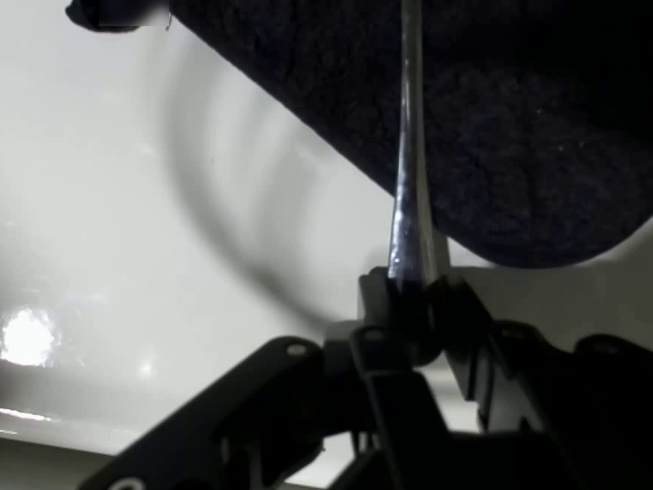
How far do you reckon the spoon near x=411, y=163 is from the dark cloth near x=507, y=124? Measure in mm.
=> About 30 mm, straight-line.
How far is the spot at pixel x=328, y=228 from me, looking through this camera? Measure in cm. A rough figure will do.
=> Estimated at 17 cm.
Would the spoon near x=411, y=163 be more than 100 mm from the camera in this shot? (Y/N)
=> Y.
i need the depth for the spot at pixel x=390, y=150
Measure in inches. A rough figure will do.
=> I'd say 6 in.
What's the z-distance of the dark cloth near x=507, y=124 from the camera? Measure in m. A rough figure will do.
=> Looks like 0.16 m.
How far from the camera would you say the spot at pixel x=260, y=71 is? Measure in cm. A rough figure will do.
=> Somewhere near 16 cm.
